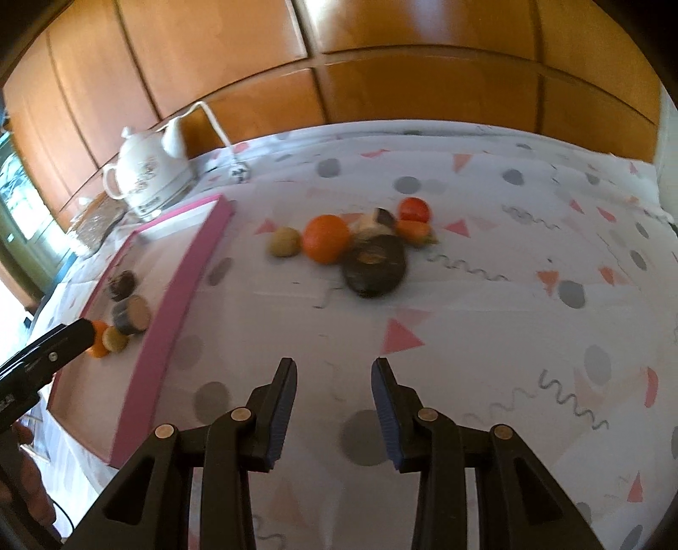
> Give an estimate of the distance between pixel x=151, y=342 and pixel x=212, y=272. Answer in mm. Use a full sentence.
The direct distance between pixel x=151, y=342 and pixel x=212, y=272 works out to 94 millimetres.
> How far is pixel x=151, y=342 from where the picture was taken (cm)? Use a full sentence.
In this image, the depth of pixel x=151, y=342 is roughly 16 centimetres.
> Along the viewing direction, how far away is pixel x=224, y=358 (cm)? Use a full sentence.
Pixel x=224, y=358 appears at a camera distance of 17 centimetres.
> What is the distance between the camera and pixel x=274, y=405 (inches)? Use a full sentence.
Looking through the camera, pixel x=274, y=405 is about 3 inches away.
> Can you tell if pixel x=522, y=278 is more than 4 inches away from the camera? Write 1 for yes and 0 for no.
1
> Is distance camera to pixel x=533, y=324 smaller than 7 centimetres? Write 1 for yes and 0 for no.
0
